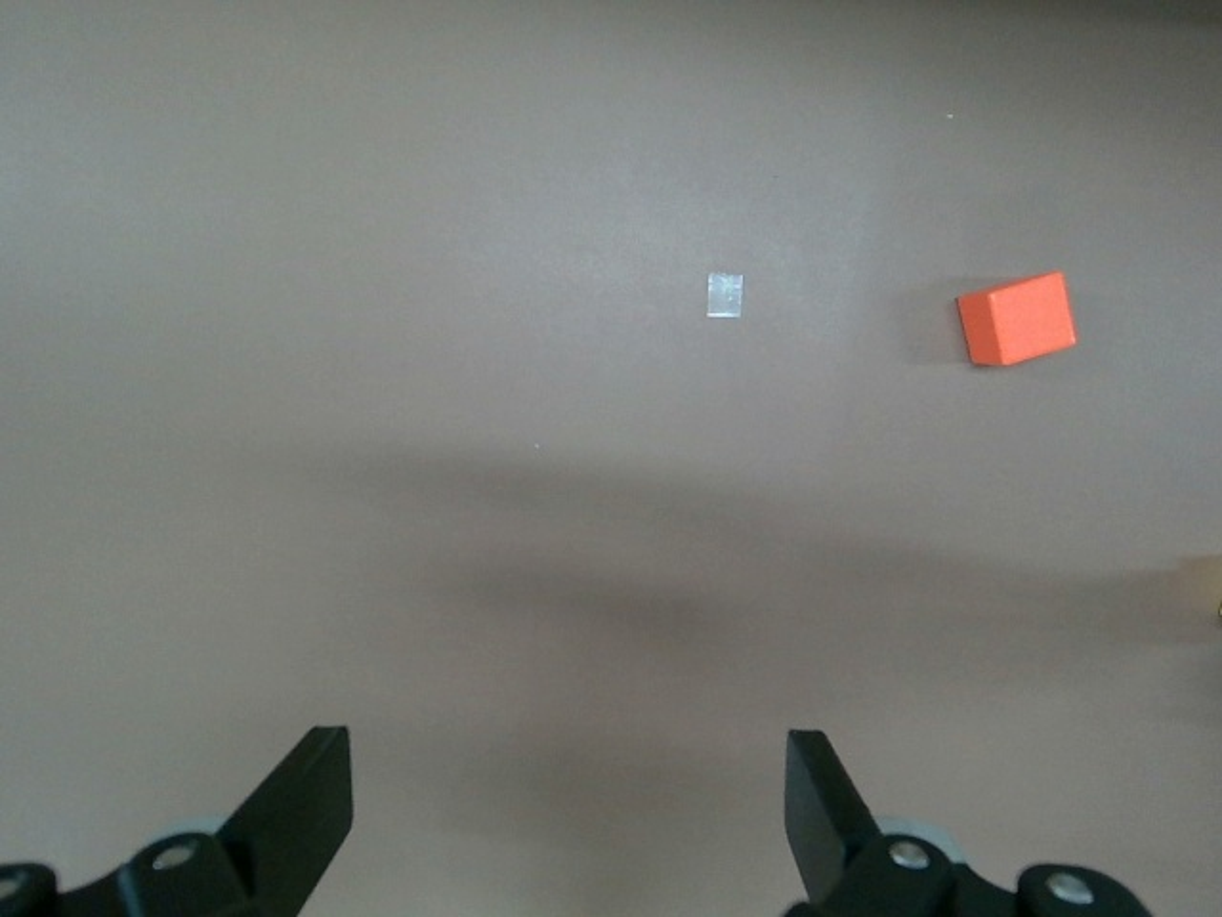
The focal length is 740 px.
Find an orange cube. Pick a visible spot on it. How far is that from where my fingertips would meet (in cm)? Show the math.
Where the fingertips would meet: pixel (570, 746), depth ≈ 16.4 cm
Orange cube: pixel (1020, 319), depth ≈ 47.5 cm
Forward = object depth − fingertip depth = 47.5 − 16.4 = 31.1 cm
Right of the fingertips ≈ 27.1 cm
Down from the fingertips ≈ -15.7 cm
Distance = √(forward² + right² + down²) = √(31.1² + 27.1² + (-15.7)²) = 44.1 cm
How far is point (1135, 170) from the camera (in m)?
0.496
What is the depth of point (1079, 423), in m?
0.528
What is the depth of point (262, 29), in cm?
49.1
